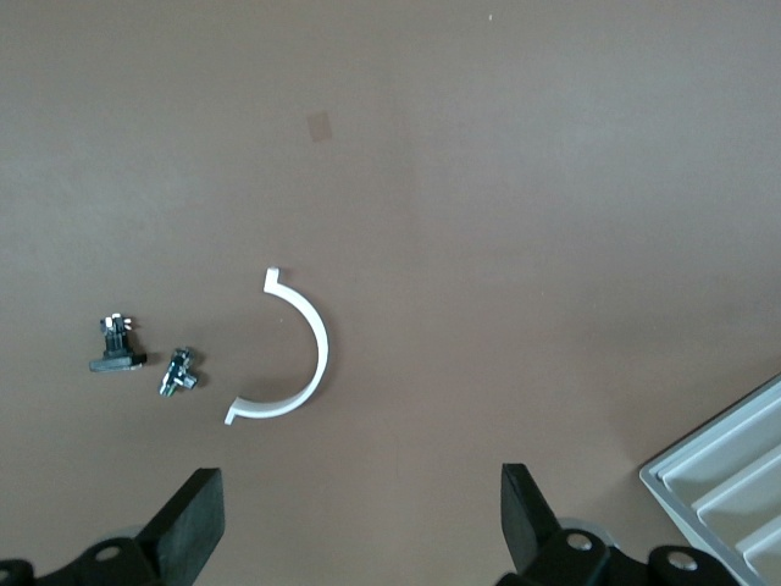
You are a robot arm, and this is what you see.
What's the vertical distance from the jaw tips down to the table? about 391 millimeters
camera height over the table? about 542 millimeters
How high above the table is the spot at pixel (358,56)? about 0 millimeters
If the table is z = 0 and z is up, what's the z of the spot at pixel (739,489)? about 93 millimeters
